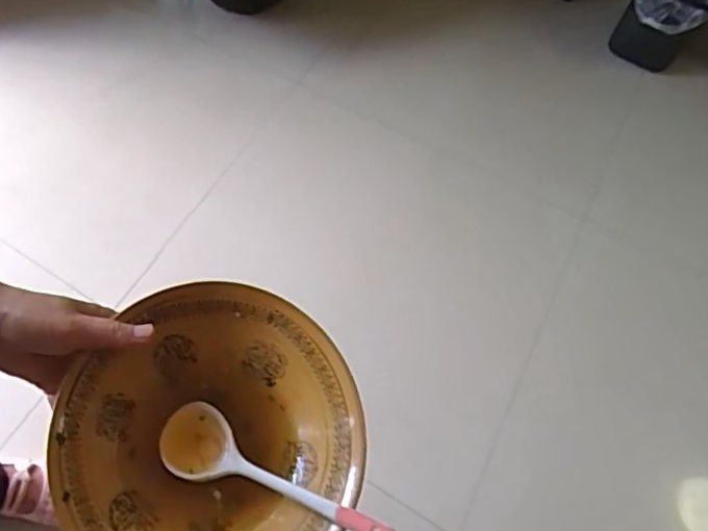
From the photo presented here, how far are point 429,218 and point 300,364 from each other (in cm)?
109.2

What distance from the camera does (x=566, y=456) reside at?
130.8cm

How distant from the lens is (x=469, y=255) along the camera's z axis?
1.469m

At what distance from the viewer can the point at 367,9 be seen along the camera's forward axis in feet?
5.947

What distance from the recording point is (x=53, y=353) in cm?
40.7

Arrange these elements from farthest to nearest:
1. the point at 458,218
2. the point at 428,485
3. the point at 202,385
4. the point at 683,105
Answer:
the point at 683,105 > the point at 458,218 > the point at 428,485 > the point at 202,385

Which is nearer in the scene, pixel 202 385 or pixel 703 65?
pixel 202 385

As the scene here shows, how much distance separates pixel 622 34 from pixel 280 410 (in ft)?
5.548

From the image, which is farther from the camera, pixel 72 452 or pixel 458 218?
pixel 458 218

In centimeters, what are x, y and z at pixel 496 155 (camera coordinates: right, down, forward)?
(34.9, -28.3, 159.6)

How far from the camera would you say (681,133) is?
5.417 feet

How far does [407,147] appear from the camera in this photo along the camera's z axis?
5.222 ft

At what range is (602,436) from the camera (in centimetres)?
133.7

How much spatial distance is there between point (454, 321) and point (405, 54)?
808 mm

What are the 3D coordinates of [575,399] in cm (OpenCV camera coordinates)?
(42.8, 25.6, 135.0)

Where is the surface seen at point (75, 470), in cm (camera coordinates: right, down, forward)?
(-18.1, 13.2, 39.4)

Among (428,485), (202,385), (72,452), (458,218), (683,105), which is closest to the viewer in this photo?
(72,452)

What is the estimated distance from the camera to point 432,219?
1505mm

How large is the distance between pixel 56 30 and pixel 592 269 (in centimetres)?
145.5

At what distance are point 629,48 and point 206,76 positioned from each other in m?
1.154

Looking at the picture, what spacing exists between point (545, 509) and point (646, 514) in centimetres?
21.8

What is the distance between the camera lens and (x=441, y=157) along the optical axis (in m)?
1.590

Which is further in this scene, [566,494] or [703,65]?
[703,65]
